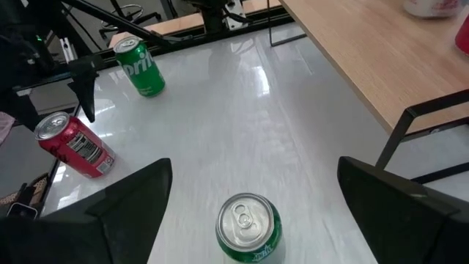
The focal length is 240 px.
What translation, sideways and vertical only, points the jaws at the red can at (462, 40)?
Right by 23.8 centimetres / up by 5.9 centimetres.
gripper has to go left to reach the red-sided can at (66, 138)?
Yes.
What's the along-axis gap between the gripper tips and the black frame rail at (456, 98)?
Around 9.3 centimetres.
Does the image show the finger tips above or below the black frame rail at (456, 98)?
Below.
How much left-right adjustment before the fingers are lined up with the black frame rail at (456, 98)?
Right by 17.1 centimetres.
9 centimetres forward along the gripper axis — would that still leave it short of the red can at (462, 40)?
Yes.
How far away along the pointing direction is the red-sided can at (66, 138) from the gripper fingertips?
Around 23.6 centimetres.
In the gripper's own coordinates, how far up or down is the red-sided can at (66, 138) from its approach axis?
Down by 7.9 centimetres.
